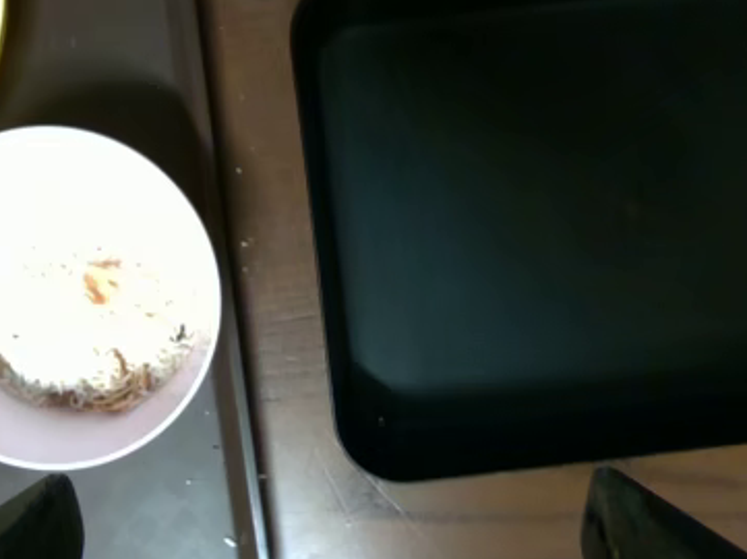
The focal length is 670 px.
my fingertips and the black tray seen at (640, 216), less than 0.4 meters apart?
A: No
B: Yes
B
